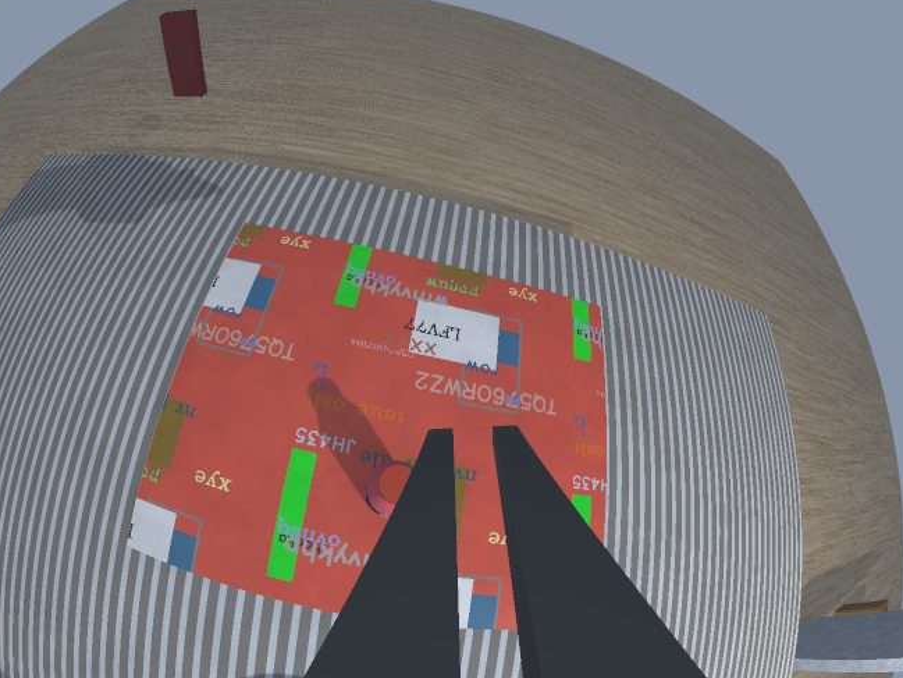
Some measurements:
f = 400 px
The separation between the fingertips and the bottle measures 199 mm.
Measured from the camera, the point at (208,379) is 376 mm away.
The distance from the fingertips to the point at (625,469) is 415 mm.
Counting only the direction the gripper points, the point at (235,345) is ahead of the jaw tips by 276 mm.
